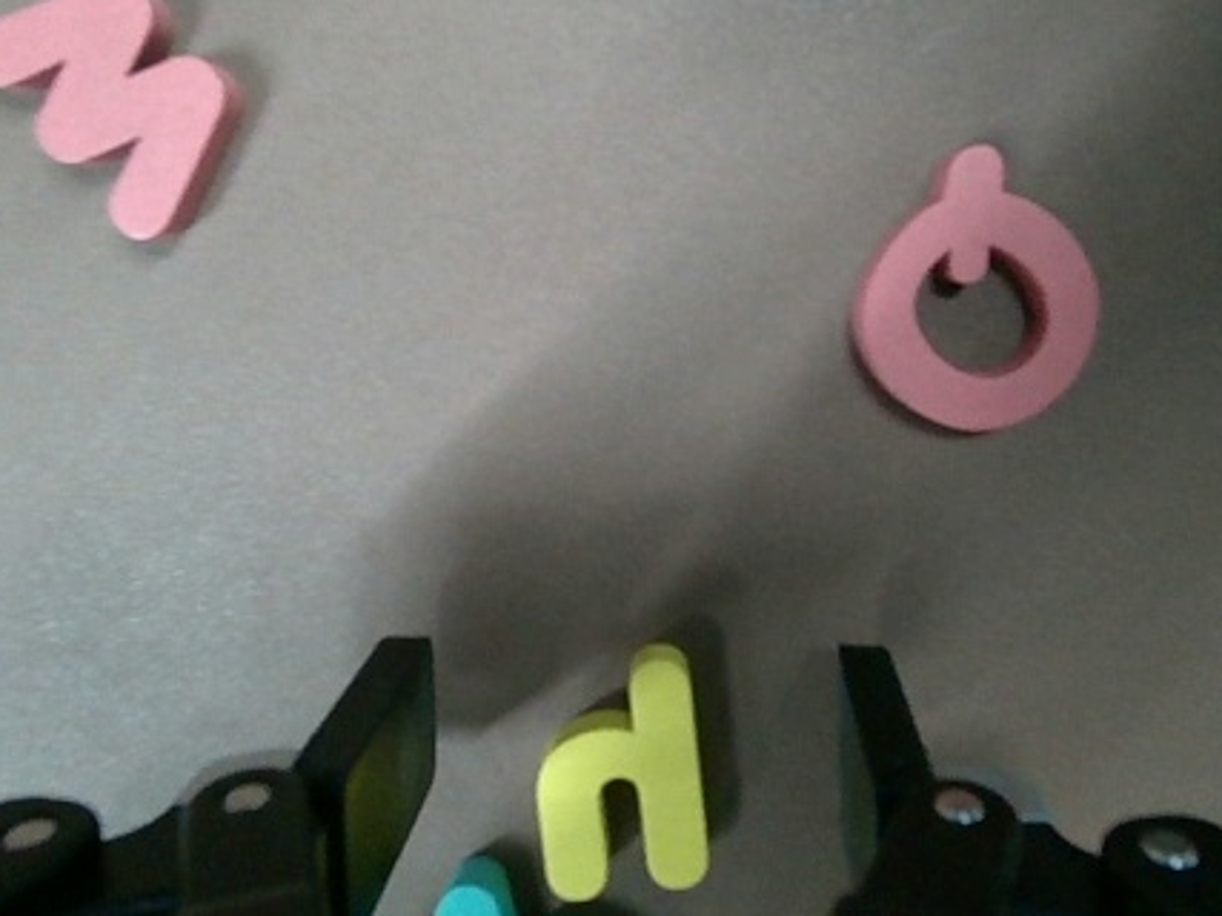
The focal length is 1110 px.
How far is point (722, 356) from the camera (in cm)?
15.9
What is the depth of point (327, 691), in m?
0.161
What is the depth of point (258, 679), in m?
0.160
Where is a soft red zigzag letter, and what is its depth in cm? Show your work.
Position in the image: (84, 41)
Edges: (35, 5), (208, 185)
Apparent size = sqrt((208 - 35)^2 + (185 - 5)^2) = 250 px
True size: about 3.2 cm
Depth = focal length * true size / apparent size = 1110 * 3.2 / 250 = 14.2 cm
